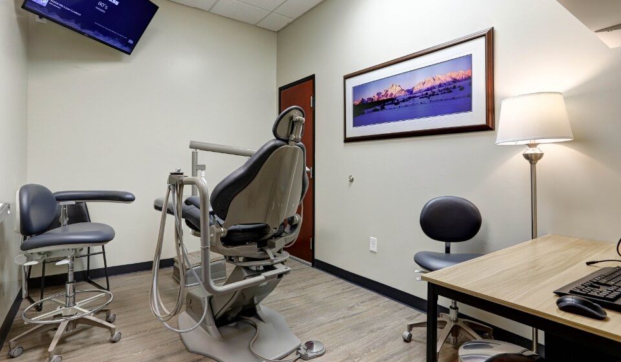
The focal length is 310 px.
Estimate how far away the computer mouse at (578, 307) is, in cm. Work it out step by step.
Edge pixels: (556, 300), (606, 313)
Physical size ≈ 12.4 cm
Size in the image = √((606 - 556)² + (313 - 300)²) = 52 px
Depth = focal length × physical size / size in the image = 310 × 12.4 / 52 = 73.9 cm
